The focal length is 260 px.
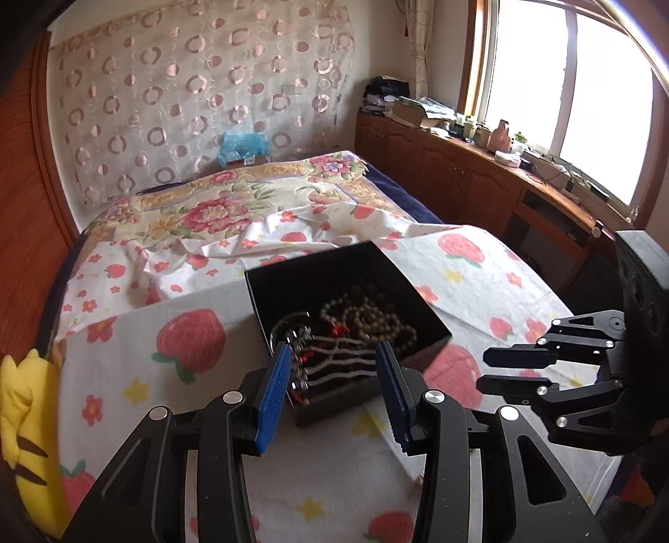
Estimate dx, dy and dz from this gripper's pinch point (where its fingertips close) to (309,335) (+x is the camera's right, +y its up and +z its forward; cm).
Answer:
(-2.1, -0.8, 7.9)

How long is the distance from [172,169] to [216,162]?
35.2 centimetres

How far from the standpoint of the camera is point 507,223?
1096mm

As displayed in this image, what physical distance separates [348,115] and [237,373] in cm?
223.4

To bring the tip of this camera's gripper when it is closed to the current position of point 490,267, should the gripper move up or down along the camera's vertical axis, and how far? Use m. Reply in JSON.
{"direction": "up", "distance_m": 0.060}

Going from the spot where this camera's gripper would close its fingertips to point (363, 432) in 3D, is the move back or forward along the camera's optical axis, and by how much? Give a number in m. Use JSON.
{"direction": "forward", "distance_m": 0.046}

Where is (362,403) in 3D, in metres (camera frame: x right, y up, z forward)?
(0.023, -0.097, 0.193)

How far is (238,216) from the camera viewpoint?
2.941 feet

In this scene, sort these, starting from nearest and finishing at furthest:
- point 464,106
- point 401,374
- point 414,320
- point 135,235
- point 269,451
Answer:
point 401,374
point 269,451
point 414,320
point 135,235
point 464,106

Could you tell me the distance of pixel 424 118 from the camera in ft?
4.398

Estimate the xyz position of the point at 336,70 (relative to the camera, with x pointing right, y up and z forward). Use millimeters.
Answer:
(15, 1663, 1488)

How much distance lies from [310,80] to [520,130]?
151.8 cm

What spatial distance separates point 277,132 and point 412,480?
2.108m

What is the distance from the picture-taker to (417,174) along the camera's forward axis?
5.147ft

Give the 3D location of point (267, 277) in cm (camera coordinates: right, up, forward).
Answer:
(-5.9, 0.5, 22.0)

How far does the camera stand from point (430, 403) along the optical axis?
7.2 centimetres

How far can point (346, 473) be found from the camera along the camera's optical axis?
0.499 feet

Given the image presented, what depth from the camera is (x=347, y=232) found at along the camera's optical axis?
0.782 m

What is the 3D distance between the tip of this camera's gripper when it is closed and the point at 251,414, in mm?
65

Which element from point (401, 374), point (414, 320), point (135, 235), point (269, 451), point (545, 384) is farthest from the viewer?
point (135, 235)

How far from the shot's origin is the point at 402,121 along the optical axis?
151.5cm

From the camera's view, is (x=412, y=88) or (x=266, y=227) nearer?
(x=266, y=227)

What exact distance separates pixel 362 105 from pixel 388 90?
31.0 cm

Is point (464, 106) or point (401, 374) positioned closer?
point (401, 374)

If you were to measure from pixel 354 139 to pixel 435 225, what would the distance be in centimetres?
188.2

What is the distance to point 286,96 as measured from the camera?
60.45 inches

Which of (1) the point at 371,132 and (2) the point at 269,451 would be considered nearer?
(2) the point at 269,451
